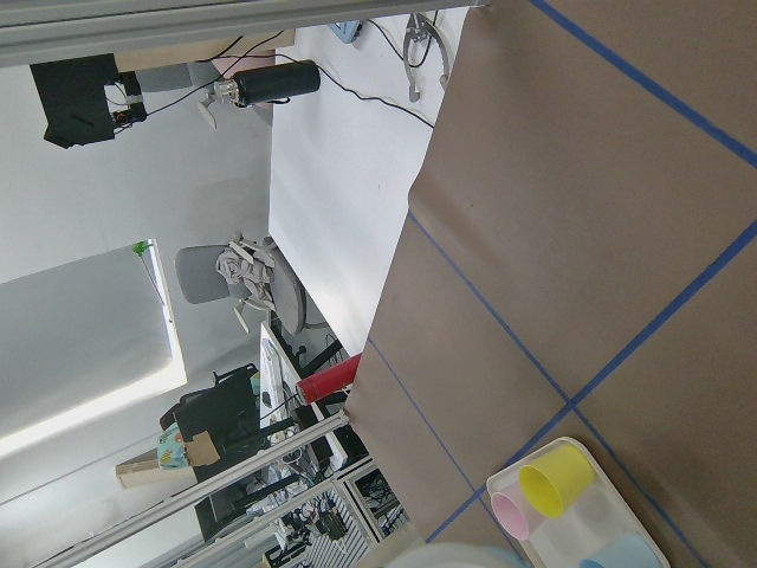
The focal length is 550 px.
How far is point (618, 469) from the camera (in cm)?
71.4
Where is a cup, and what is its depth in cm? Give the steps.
Location: (561, 473)
Edges: (530, 503), (581, 452)
Size in pixels = √((581 − 530)² + (503 − 452)²) = 72 px
Real size ≈ 9.9 cm
Distance = focal length × real size / size in pixels = 550 × 9.9 / 72 = 75.6 cm
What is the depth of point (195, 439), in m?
2.133
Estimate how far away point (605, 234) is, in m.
0.609
